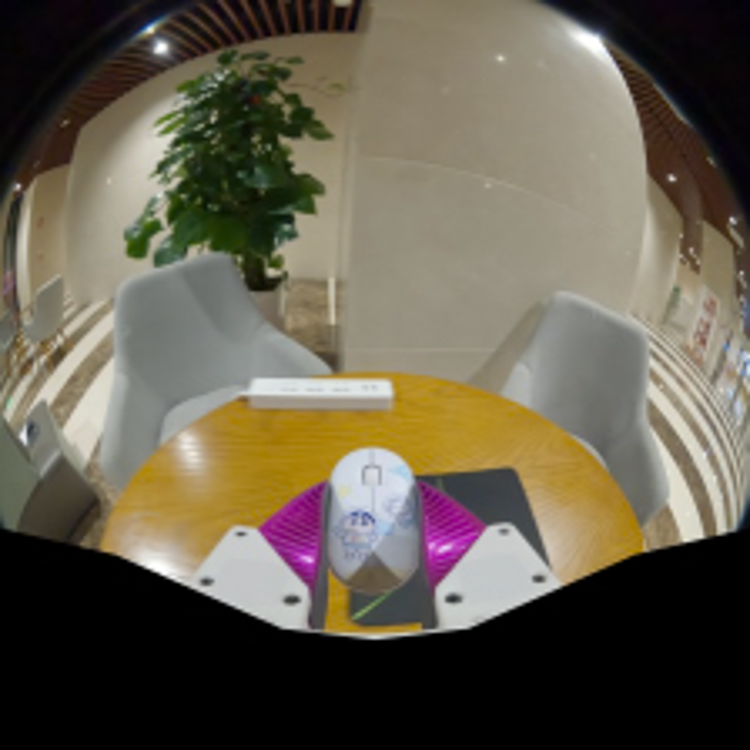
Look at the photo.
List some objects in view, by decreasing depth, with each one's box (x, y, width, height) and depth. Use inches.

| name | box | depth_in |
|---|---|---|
| gray chair | [502, 291, 168, 235] | 33.8 |
| gray chair | [100, 254, 231, 235] | 33.6 |
| white power strip | [244, 378, 151, 34] | 17.7 |
| black mouse pad | [348, 469, 201, 160] | 13.8 |

